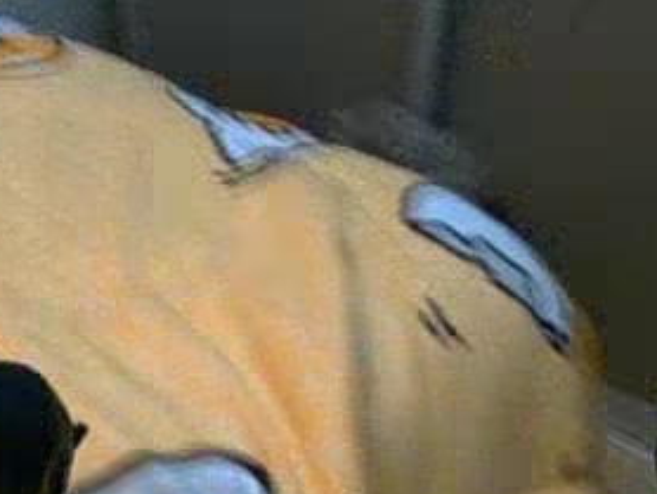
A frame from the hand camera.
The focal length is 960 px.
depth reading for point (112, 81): 23.9 in.
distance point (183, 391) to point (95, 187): 6.0 in.
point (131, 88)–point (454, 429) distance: 12.4 in.
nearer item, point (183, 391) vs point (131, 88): Point (183, 391).
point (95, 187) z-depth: 18.5 in.
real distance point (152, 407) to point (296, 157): 8.4 in.
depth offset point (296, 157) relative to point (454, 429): 4.9 in.
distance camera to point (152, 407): 13.6 in.
